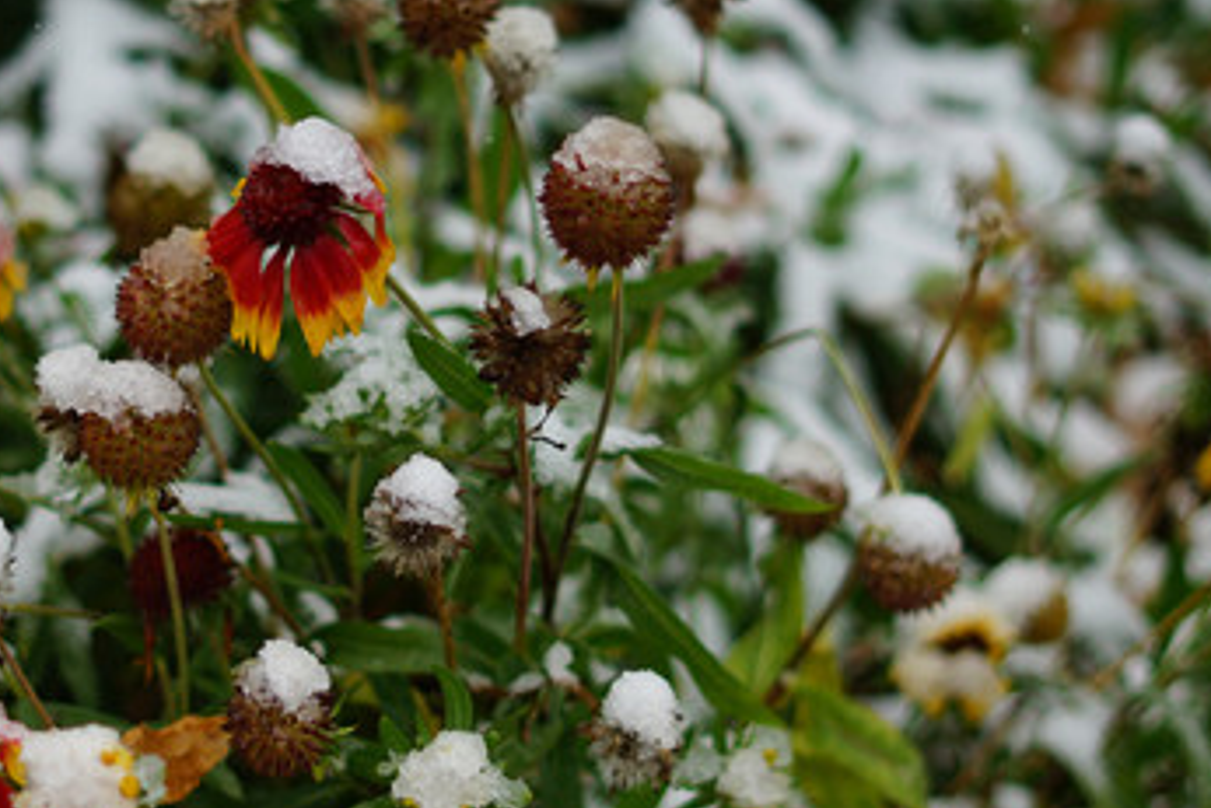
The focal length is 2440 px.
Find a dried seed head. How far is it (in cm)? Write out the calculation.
Position in the image: (607, 194)
Edges: (600, 267), (614, 120)
Size in pixels = sqrt((614 - 600)**2 + (267 - 120)**2) = 148 px
Physical size ~ 2.5 cm
Distance from the camera = focal length * physical size / size in pixels = 2440 * 2.5 / 148 = 41.2 cm
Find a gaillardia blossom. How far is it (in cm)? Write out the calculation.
Position in the image: (302, 239)
Edges: (274, 355), (323, 120)
Size in pixels = sqrt((323 - 274)**2 + (355 - 120)**2) = 240 px
Physical size ~ 4.1 cm
Distance from the camera = focal length * physical size / size in pixels = 2440 * 4.1 / 240 = 41.7 cm
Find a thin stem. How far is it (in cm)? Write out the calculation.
Position in the image: (596, 435)
Edges: (547, 617), (621, 271)
Size in pixels = sqrt((621 - 547)**2 + (617 - 271)**2) = 354 px
Physical size ~ 6.3 cm
Distance from the camera = focal length * physical size / size in pixels = 2440 * 6.3 / 354 = 43.4 cm
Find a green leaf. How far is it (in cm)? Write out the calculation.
Position in the image: (722, 480)
Edges: (631, 452), (831, 508)
Size in pixels = sqrt((831 - 631)**2 + (508 - 452)**2) = 208 px
Physical size ~ 3.8 cm
Distance from the camera = focal length * physical size / size in pixels = 2440 * 3.8 / 208 = 44.6 cm
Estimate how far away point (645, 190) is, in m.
0.41
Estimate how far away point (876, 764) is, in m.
0.50
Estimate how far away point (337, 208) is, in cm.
41.2
